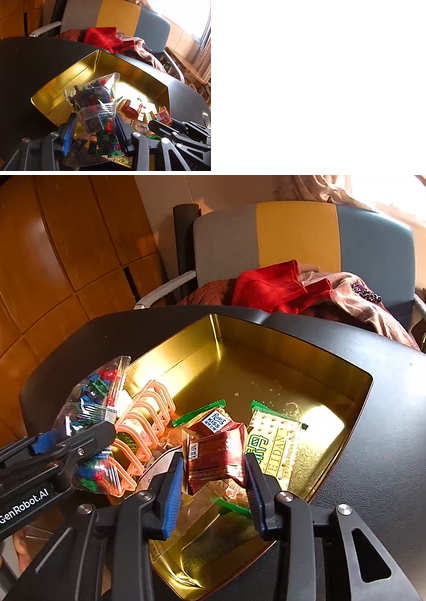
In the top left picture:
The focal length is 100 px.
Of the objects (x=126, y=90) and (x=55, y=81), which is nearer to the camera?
(x=55, y=81)

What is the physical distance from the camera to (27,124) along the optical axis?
0.499 feet

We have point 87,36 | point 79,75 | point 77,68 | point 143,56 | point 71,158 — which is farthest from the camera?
point 87,36

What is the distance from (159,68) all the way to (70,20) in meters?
0.919

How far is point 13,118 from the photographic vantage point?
0.478ft

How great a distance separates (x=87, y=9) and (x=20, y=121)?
102.4 cm

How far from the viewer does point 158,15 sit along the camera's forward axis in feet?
2.441

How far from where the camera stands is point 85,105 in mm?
98

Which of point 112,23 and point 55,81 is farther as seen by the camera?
point 112,23

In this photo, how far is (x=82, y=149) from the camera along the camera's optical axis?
0.300ft

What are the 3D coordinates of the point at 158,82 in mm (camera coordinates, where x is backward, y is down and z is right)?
(-300, -11, 175)

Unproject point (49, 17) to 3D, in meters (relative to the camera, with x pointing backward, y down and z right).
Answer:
(-0.993, -0.959, -0.731)

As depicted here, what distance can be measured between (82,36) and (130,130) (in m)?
0.764

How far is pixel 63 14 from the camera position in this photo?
78.7 centimetres

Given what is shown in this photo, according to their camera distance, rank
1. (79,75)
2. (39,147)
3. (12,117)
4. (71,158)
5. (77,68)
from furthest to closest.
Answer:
(79,75), (77,68), (12,117), (71,158), (39,147)

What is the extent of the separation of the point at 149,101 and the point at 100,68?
0.195m

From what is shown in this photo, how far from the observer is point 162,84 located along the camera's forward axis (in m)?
0.294

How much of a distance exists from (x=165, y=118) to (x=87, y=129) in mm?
123

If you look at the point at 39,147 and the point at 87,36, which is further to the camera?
the point at 87,36

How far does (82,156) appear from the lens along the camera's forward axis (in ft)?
0.290

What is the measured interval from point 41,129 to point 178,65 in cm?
127.4

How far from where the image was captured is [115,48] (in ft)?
2.074

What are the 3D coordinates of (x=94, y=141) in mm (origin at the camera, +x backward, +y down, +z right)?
(-94, 59, -10)
